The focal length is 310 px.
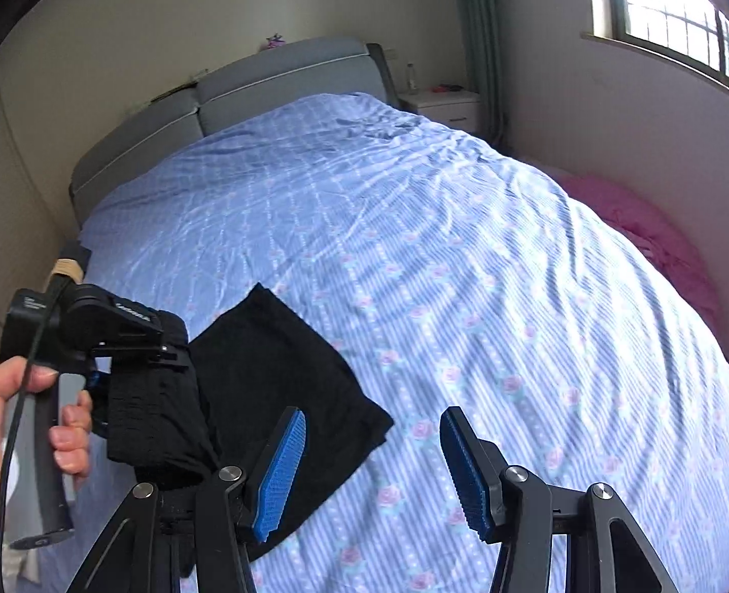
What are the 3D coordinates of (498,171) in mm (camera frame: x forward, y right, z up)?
(586, 281, 272)

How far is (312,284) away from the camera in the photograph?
42.0cm

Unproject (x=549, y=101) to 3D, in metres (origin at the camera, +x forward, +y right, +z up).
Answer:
(1.134, 0.897, 1.000)

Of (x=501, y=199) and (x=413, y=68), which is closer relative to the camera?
(x=501, y=199)

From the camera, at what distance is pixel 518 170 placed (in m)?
0.581

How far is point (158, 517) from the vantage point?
5.1 centimetres

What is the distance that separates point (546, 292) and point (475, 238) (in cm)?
13.0

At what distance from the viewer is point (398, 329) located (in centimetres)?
34.3

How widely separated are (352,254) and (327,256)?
37 millimetres

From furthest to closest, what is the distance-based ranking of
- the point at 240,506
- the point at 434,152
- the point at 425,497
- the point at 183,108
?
the point at 183,108, the point at 434,152, the point at 425,497, the point at 240,506

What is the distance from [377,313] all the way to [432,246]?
14.0cm

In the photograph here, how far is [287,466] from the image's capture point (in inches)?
3.42

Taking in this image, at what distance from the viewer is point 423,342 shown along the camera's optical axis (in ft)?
1.077

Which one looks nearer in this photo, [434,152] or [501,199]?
[501,199]

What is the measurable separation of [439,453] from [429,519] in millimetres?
60

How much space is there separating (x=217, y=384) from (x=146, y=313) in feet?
0.595

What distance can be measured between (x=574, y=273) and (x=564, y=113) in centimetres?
130.4

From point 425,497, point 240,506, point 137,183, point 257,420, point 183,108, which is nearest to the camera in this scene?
point 240,506

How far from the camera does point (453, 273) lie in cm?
38.9

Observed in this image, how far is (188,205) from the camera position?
2.489 feet

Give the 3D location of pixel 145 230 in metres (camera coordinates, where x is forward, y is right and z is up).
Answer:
(0.741, -0.640, 0.209)

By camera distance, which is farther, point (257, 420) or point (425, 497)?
point (257, 420)

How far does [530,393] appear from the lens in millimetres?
265
